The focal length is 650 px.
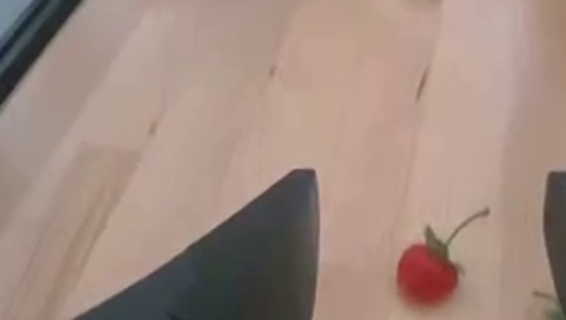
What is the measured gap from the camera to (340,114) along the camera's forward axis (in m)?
0.360

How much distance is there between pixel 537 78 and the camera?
36.6cm

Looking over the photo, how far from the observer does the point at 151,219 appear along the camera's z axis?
0.327m

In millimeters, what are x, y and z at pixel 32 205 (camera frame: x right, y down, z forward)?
(-122, 22, 338)

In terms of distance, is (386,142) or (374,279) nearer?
(374,279)

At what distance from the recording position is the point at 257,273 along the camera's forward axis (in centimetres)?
7.6

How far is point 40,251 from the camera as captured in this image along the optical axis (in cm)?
32.0

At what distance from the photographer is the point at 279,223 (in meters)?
0.087

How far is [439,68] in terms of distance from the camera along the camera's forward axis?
0.376 metres

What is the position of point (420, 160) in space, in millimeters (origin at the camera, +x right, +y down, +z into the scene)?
(73, 0, 337)

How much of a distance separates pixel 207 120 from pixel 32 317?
0.422 ft

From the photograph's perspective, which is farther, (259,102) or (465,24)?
(465,24)

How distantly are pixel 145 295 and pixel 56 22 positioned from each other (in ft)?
1.288

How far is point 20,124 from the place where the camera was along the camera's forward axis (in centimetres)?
37.3

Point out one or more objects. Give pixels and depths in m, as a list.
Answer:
- stemmed red fruit [425, 271]: 0.279 m

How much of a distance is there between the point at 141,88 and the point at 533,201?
0.742 ft

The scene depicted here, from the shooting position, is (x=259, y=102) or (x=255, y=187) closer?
(x=255, y=187)

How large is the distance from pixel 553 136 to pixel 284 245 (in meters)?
0.294
